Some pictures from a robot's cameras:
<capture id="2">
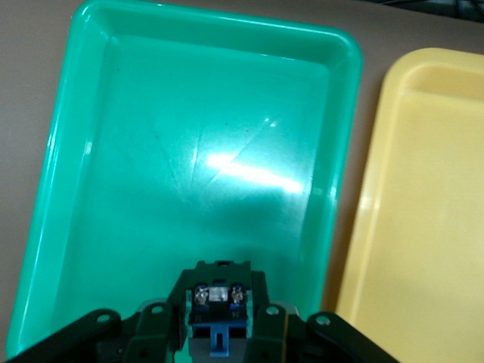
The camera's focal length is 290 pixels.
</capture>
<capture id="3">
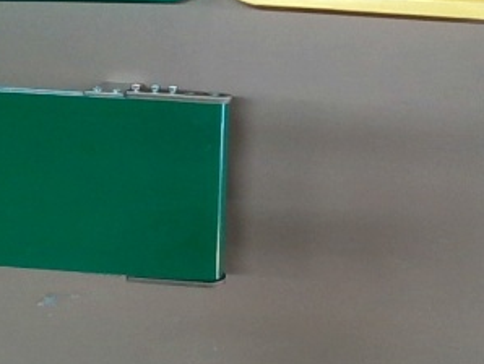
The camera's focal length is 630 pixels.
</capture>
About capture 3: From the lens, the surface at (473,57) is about fifty-two centimetres away.
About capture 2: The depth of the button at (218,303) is thirteen centimetres.
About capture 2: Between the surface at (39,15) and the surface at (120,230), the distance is twenty-two centimetres.
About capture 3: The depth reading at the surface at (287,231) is fifty-eight centimetres.
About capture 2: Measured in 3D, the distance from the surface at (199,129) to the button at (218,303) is seventeen centimetres.
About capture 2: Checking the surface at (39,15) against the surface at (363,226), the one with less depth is the surface at (363,226).
